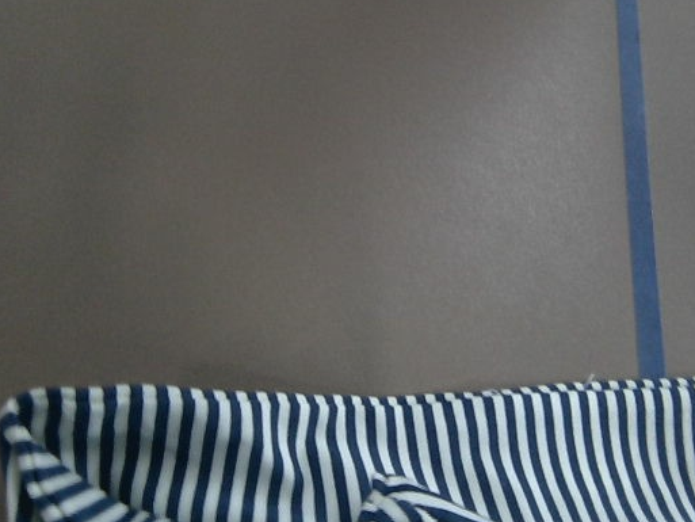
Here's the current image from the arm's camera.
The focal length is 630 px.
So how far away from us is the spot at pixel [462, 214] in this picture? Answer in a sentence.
The depth is 22.5 centimetres.
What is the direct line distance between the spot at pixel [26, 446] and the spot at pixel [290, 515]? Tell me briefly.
Approximately 7.3 centimetres.
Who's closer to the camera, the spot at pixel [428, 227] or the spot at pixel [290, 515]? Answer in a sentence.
The spot at pixel [290, 515] is nearer the lens.
